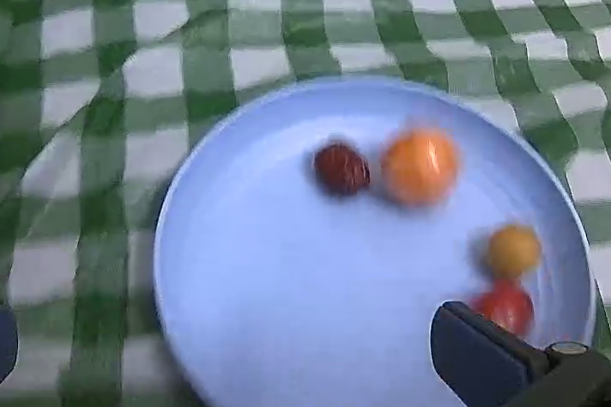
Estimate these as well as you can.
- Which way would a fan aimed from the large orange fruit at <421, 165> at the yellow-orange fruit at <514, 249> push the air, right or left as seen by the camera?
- Right
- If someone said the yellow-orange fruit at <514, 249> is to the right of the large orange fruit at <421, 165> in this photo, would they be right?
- Yes
